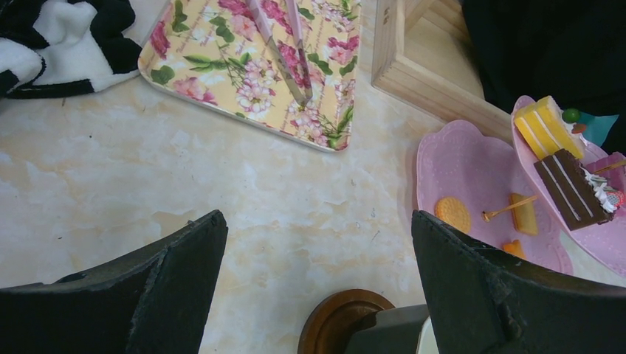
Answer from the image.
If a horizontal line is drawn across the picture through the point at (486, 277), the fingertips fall above it.
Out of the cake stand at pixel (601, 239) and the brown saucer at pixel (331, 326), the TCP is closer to the brown saucer.
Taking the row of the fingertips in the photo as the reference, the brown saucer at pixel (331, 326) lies below it.
